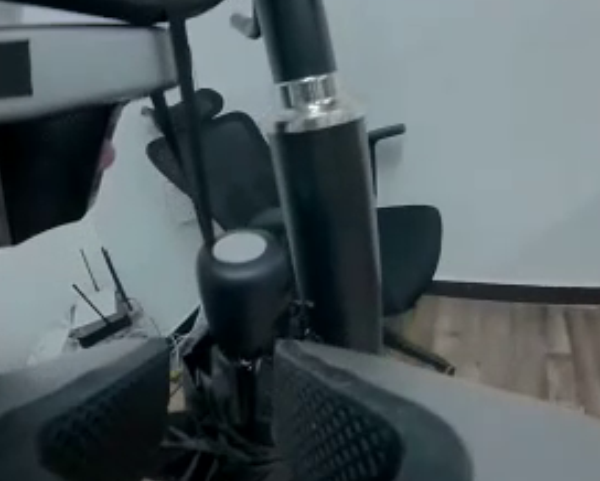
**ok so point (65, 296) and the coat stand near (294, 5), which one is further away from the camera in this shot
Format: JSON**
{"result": "point (65, 296)"}

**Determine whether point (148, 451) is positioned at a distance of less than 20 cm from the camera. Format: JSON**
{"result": true}

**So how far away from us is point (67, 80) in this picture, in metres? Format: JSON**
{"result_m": 0.08}

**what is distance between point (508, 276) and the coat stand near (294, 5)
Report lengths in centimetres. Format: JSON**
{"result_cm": 143}

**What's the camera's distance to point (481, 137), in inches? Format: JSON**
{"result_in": 41}

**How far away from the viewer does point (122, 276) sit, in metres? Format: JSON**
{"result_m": 1.15}

